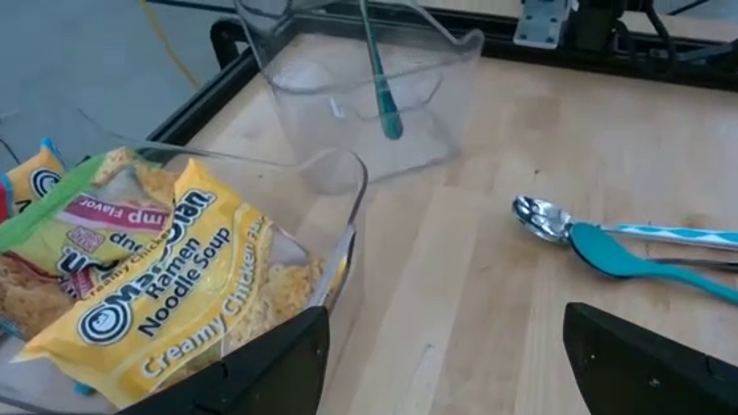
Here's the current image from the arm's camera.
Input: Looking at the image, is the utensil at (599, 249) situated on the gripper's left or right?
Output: right
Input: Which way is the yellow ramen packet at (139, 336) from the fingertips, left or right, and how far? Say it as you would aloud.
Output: fourteen centimetres left
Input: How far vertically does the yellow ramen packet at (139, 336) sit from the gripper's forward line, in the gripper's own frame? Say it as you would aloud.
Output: six centimetres down
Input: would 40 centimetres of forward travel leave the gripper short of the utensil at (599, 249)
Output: no
